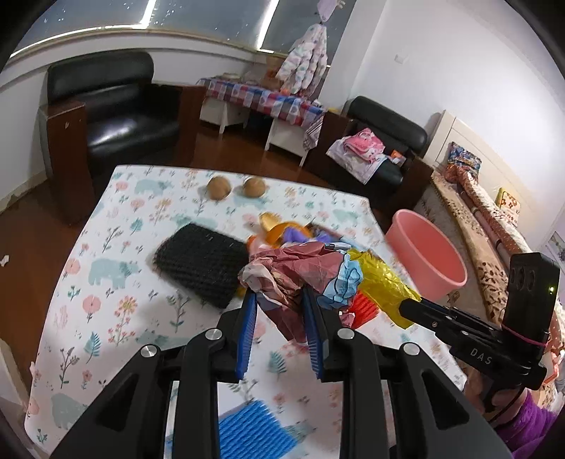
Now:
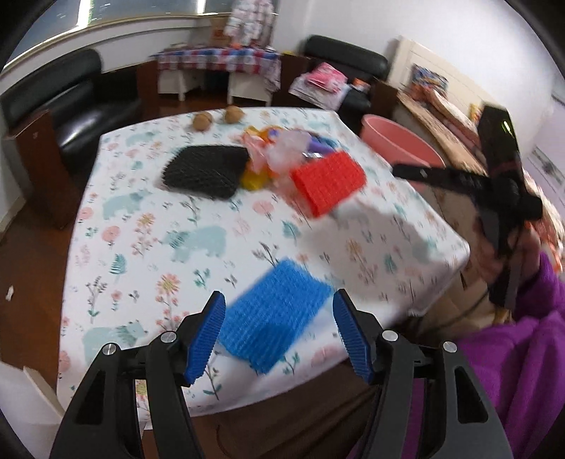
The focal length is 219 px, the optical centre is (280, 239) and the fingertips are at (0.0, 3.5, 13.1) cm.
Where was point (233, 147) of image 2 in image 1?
[238, 242]
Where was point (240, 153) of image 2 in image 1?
[243, 253]
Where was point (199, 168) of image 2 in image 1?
[194, 264]
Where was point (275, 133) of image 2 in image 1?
[289, 234]
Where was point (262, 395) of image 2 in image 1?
out of view
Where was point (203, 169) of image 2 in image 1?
[197, 267]
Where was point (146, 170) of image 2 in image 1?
[143, 235]
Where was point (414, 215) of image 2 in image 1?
[420, 344]
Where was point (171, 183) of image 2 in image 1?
[163, 269]
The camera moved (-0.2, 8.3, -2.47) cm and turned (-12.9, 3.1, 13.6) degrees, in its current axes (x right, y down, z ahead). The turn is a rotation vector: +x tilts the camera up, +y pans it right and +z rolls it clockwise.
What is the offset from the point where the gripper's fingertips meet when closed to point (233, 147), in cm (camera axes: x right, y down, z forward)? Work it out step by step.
In image 1: (238, 242)
Lens distortion: too large to triangulate
Estimated depth ≈ 26.5 cm
Right of the camera ≈ -6.2 cm
Down from the camera ≈ -12.1 cm
From the fingertips = (right, down, depth) − fingertips = (-6.2, -12.1, 26.5) − (0.0, 3.5, 13.1) = (-6.2, -15.6, 13.4) cm
If I closed now, would that point be between the fingertips? no
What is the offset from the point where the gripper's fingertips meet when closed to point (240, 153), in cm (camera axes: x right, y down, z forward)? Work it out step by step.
In image 1: (243, 253)
Lens distortion: too large to triangulate
Estimated depth ≈ 25.7 cm
Right of the camera ≈ -5.1 cm
Down from the camera ≈ -10.8 cm
From the fingertips = (right, down, depth) − fingertips = (-5.1, -10.8, 25.7) − (0.0, 3.5, 13.1) = (-5.1, -14.3, 12.6) cm
If I closed now, would that point be between the fingertips? no
